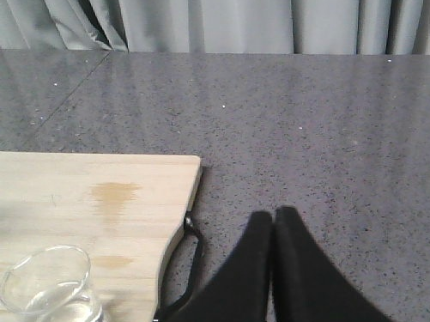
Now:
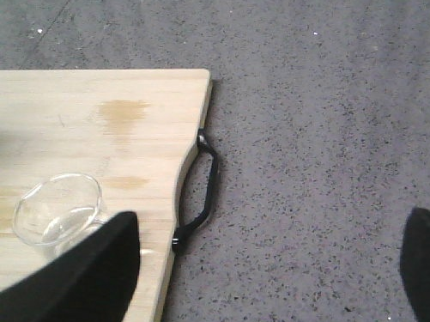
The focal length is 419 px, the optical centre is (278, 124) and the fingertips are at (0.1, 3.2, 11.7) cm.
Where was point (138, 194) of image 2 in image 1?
[122, 273]
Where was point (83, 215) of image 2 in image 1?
[68, 289]
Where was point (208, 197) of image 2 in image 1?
[191, 279]
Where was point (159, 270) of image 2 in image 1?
out of view
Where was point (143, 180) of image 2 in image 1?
[128, 260]
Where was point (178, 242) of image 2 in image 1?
out of view
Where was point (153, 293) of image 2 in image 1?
out of view
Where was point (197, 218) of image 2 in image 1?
[179, 300]
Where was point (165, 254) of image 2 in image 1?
out of view
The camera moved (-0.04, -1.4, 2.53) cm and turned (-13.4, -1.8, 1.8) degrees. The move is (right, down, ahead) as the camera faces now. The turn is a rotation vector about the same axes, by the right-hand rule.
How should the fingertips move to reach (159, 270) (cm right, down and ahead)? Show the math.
In image 1: out of view, so can't triangulate
Depth ≈ 27.1 cm
Right of the camera = (x - centre x) * depth / focal length = (159 - 278) * 27.1 / 419 = -7.7 cm
Down from the camera = (y - centre y) * depth / focal length = (270 - 124) * 27.1 / 419 = 9.4 cm
Offset = (right, down, depth) - fingertips = (-7.7, 9.4, 27.1) - (0.1, 3.2, 11.7) = (-7.8, 6.2, 15.4) cm
Between the fingers? no
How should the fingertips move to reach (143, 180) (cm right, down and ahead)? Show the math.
In image 1: (128, 260)
Lens distortion: small, but the parallax is too slight for a reliable depth
Depth ≈ 32.5 cm
Right of the camera = (x - centre x) * depth / focal length = (143 - 278) * 32.5 / 419 = -10.5 cm
Down from the camera = (y - centre y) * depth / focal length = (180 - 124) * 32.5 / 419 = 4.3 cm
Offset = (right, down, depth) - fingertips = (-10.5, 4.3, 32.5) - (0.1, 3.2, 11.7) = (-10.6, 1.1, 20.8) cm
Between the fingers? no
